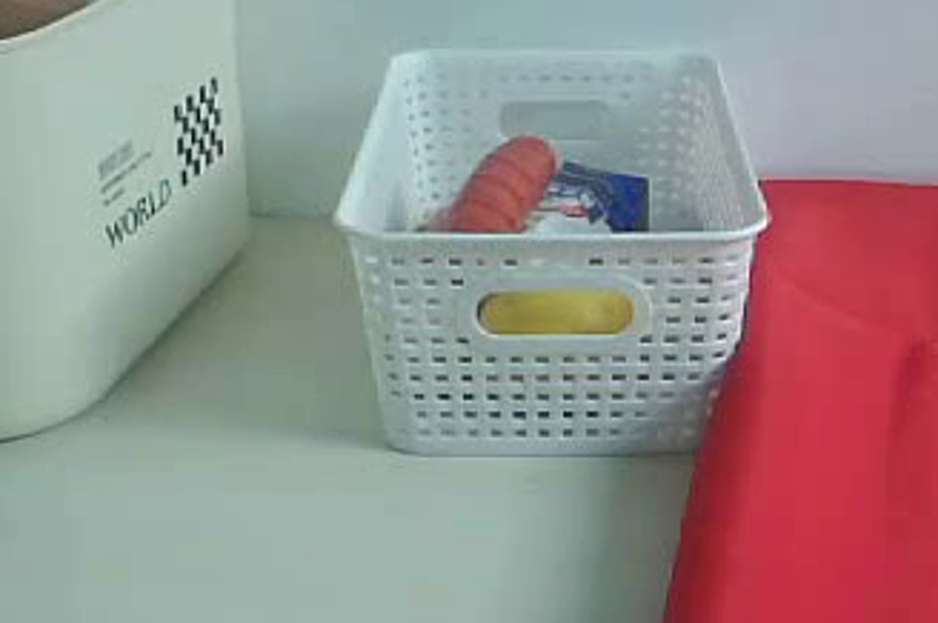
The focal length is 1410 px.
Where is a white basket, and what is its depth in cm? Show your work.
Location: (467, 390)
Opposite edges: (353, 252), (750, 252)
Span in pixels = 750 − 353 = 397 px
Actual span ≈ 13.1 cm
Distance from the camera = focal length × actual span ÷ span in pixels = 1410 × 13.1 ÷ 397 = 46.5 cm
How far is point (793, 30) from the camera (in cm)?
62.7
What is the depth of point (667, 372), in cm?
49.6
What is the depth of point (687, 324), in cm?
48.4
